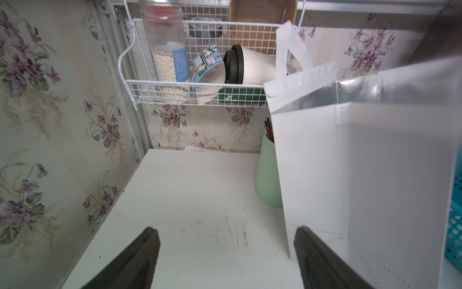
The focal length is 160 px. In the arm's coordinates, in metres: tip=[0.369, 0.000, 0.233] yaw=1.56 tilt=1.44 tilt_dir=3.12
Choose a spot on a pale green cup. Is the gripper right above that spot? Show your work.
Pale green cup: pixel (267, 175)
Spot straight below the gripper: below the picture
Offset right in the picture ≈ 0.095 m
Offset up in the picture ≈ 0.204 m
Picture right, in the arm's axes = (cos(yaw), sin(yaw)) = (cos(1.56), sin(1.56)) = (0.011, 1.000)
Picture up, in the arm's axes = (-sin(yaw), cos(yaw)) = (-1.000, 0.011)
Move = offset right × picture right + offset up × picture up = 0.095 × (0.011, 1.000) + 0.204 × (-1.000, 0.011) = (-0.203, 0.097) m
Goal = tip + move = (0.369, 0.000) + (-0.203, 0.097) = (0.166, 0.097) m
Distance to move = √((-0.203)² + 0.097²) = 0.225 m
Lined up (within 0.02 m)? 0.225 ≥ 0.02, so no
